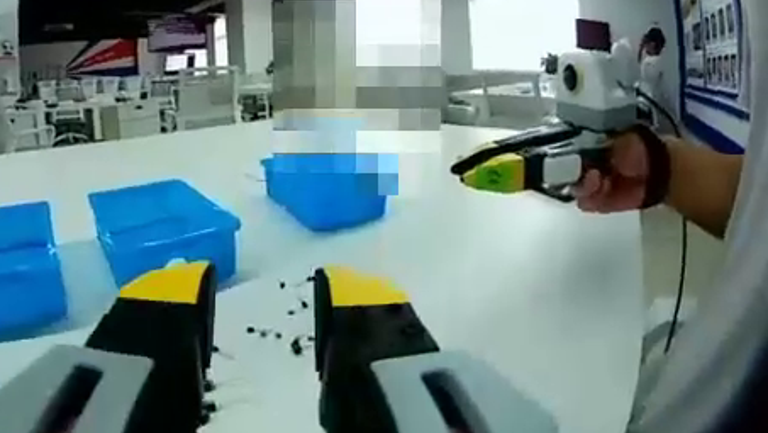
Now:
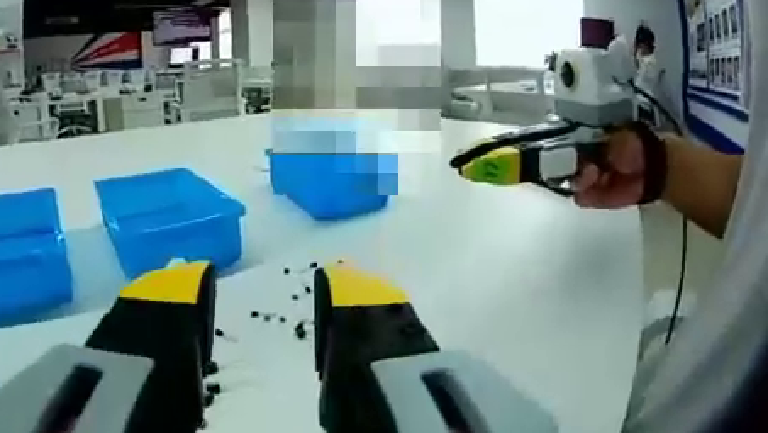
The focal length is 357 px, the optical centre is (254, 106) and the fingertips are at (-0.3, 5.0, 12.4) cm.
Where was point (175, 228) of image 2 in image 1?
[170, 242]
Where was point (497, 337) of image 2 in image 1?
[497, 339]
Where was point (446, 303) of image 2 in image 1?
[446, 308]
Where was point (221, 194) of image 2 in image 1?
[215, 207]
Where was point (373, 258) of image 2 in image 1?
[372, 265]
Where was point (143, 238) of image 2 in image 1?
[137, 252]
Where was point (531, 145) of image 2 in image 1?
[534, 151]
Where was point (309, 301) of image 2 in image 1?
[306, 312]
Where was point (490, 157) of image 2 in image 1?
[493, 163]
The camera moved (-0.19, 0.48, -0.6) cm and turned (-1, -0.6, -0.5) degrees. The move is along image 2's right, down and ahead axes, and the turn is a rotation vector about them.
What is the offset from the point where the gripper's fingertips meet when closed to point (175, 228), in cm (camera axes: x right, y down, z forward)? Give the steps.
In image 1: (170, 242)
Lens distortion: small
With the camera's turn undone = (170, 242) rotated by (1, 0.6, 0.5) degrees = (173, 234)
Disparity in y = 234 - 228 = 6 px, too small to triangulate
Depth by eye: about 27.9 cm
Right of the camera: about -6.6 cm
Down from the camera: about 10.1 cm
Offset = (right, down, depth) - fingertips = (-6.6, 10.1, 27.9) - (-0.3, 5.0, 12.4) = (-6.3, 5.1, 15.5) cm
Is that point where the fingertips would close? no
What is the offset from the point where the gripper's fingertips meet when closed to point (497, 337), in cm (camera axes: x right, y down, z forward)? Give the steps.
In image 1: (497, 339)
Lens distortion: too large to triangulate
Depth by eye: about 16.4 cm
Right of the camera: about 16.7 cm
Down from the camera: about 15.8 cm
Offset = (right, down, depth) - fingertips = (16.7, 15.8, 16.4) - (-0.3, 5.0, 12.4) = (17.0, 10.8, 4.0) cm
Is that point where the fingertips would close? no
